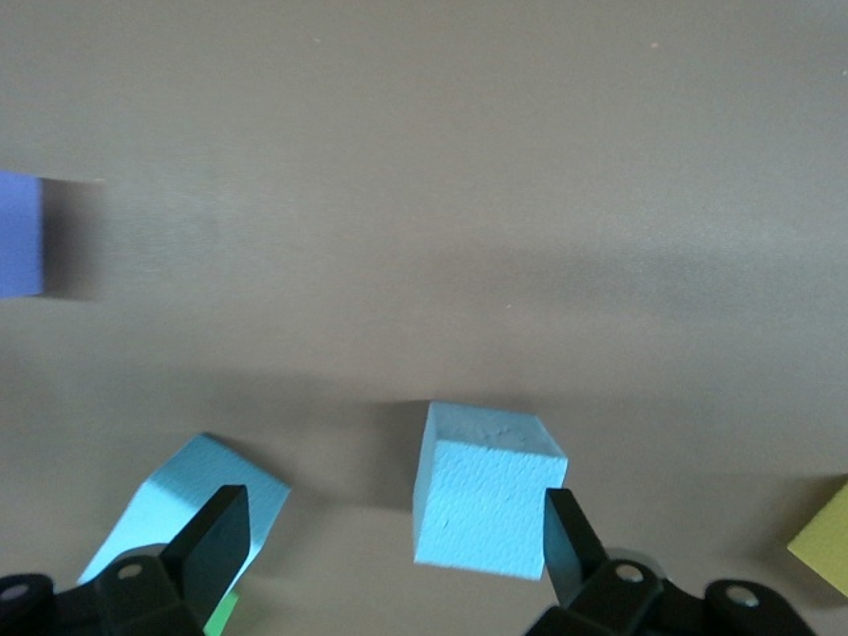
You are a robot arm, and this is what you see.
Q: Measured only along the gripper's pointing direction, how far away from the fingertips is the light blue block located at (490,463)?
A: Approximately 6.2 cm.
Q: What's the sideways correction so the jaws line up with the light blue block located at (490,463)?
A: 3.8 cm right.
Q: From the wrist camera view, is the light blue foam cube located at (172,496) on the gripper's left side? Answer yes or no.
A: Yes.
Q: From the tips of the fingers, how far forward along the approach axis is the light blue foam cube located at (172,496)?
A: Approximately 6.2 cm.
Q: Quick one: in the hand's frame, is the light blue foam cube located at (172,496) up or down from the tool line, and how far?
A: 2.1 cm down.
